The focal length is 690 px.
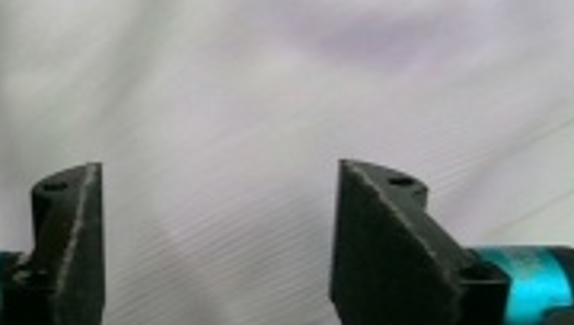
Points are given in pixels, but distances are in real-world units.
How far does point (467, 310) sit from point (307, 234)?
124 millimetres

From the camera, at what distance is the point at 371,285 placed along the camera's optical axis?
10.1 centimetres

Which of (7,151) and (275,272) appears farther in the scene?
(7,151)

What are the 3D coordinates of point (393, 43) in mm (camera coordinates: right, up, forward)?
(35, 41, 256)

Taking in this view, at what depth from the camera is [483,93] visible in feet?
0.772

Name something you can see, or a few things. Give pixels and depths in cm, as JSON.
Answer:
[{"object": "cloth", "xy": [272, 52], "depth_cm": 24.8}]

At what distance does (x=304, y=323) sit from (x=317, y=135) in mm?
66

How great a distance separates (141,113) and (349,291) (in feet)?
0.427

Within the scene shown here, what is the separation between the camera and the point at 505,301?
80mm

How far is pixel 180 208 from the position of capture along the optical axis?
20.1cm

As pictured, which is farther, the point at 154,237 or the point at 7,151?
the point at 7,151

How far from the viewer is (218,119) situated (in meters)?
0.225

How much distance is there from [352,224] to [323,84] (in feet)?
0.437

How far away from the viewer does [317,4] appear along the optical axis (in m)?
0.263

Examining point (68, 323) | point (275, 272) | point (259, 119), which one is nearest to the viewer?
point (68, 323)

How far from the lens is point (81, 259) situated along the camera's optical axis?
8.7cm

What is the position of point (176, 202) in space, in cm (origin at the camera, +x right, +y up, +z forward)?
(-3.3, -1.2, 20.2)

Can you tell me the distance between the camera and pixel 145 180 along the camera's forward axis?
20.8 centimetres
